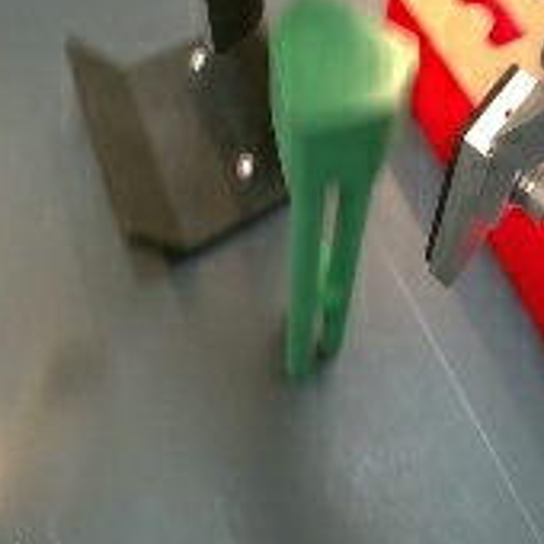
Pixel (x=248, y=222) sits 29 centimetres from the camera.
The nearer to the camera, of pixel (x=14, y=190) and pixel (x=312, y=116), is pixel (x=312, y=116).
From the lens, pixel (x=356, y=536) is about 23 centimetres away.
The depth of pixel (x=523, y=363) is 26 centimetres.
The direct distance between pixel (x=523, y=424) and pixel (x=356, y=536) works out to 9 centimetres.
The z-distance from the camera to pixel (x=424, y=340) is 26 centimetres.
